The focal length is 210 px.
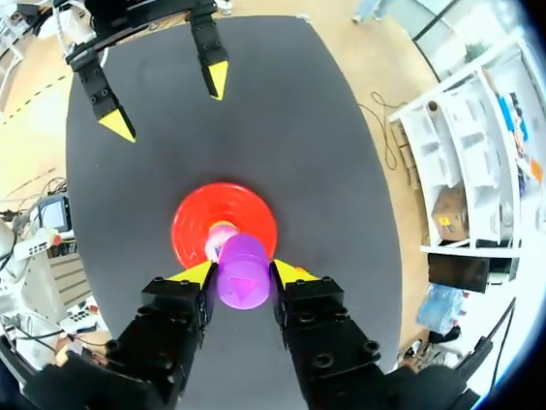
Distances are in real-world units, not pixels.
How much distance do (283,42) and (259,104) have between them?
8.09 inches

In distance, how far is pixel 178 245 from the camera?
0.965 ft

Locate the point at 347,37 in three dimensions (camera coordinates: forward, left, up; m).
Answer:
(1.319, -0.740, 1.503)

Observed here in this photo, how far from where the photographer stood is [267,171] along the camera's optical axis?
1.170 feet

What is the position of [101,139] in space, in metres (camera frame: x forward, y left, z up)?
(0.277, 0.330, 0.123)

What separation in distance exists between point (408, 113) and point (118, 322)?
6.079 ft

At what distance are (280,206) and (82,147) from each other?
0.42m

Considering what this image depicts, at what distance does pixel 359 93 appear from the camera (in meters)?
1.27

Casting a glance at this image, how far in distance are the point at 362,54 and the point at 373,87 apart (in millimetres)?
385

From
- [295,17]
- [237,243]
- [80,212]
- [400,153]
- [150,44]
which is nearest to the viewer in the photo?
[237,243]

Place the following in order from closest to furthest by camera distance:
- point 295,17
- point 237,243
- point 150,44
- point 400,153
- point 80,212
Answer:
point 237,243
point 80,212
point 150,44
point 295,17
point 400,153

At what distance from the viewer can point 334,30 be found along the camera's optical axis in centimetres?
129.3

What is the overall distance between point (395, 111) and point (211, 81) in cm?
174.6

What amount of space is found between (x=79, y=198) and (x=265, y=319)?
1.413ft

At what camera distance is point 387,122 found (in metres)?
1.32

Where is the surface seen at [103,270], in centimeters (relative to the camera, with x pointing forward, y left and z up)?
(27.2, 31.3, -13.4)

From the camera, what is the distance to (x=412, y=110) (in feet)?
3.73

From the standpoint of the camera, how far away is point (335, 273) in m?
0.38

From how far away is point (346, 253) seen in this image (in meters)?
0.39

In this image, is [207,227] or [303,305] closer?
[303,305]

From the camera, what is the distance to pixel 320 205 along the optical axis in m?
0.38

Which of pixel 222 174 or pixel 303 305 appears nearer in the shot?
pixel 303 305
